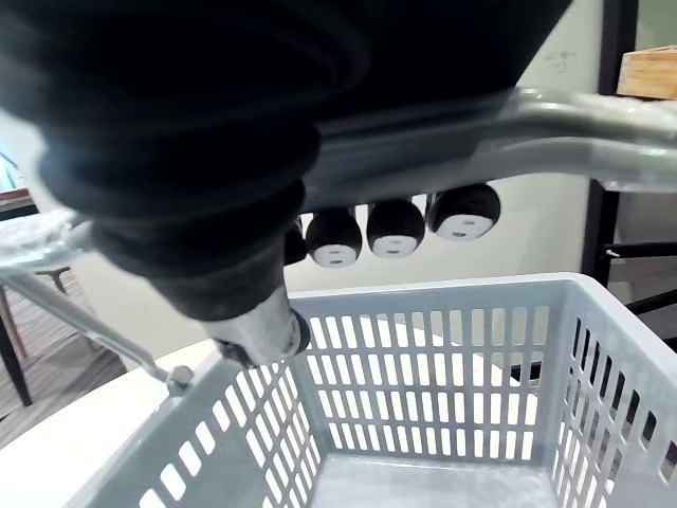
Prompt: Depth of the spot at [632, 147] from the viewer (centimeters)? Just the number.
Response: 7

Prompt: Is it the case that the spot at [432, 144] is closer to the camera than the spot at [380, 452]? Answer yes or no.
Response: Yes

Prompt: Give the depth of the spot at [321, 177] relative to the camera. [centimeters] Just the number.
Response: 7

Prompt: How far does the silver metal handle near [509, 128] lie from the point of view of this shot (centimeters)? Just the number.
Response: 7

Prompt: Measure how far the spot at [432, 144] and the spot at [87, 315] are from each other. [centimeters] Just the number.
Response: 18

